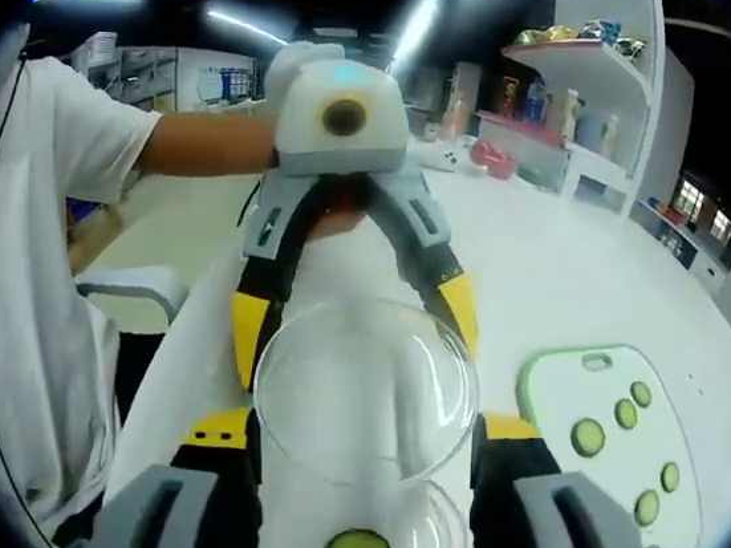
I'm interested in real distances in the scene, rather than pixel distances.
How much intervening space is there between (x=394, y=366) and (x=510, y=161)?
2.182 feet

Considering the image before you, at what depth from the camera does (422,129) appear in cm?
99.7

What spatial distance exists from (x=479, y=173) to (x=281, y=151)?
64.9cm

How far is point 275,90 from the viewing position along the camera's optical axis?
13.2 centimetres

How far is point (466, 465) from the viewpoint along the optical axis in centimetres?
12.8

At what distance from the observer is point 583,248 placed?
14.87 inches

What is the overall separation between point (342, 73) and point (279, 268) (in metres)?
0.108

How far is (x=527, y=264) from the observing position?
0.313 meters

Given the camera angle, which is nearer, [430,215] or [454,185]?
[430,215]

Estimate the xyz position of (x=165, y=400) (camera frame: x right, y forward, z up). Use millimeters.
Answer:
(-137, 140, -85)

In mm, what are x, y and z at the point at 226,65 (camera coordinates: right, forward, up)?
(-3149, 4404, 4700)

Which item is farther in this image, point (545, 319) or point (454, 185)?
point (454, 185)

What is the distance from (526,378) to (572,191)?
756 mm

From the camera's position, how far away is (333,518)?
0.336 ft

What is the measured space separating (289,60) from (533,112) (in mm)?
1032

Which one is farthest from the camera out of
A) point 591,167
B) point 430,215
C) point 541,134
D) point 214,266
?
point 541,134

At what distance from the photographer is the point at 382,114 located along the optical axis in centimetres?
12.8

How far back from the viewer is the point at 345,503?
0.361 feet

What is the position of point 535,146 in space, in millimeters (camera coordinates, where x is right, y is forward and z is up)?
(562, 738, 429)

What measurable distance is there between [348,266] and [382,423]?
16.8 cm

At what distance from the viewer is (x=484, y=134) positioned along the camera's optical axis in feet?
3.653

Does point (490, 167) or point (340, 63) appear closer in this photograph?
point (340, 63)

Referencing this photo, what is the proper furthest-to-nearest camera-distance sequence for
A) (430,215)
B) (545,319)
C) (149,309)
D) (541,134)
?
1. (149,309)
2. (541,134)
3. (545,319)
4. (430,215)
